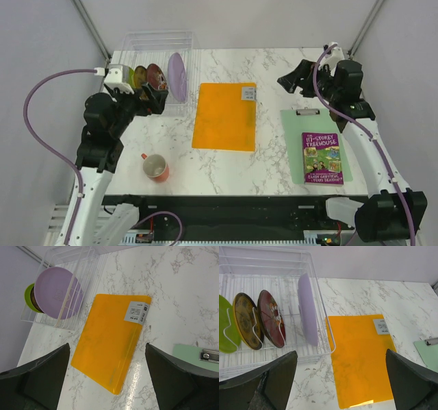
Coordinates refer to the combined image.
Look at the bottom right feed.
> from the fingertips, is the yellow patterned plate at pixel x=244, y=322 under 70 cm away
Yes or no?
Yes.
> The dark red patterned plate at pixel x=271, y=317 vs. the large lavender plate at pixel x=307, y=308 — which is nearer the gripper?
The large lavender plate.
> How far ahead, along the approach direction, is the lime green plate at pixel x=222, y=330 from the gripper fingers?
About 15 cm.
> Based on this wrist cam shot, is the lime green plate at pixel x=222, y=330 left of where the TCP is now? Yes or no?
Yes.
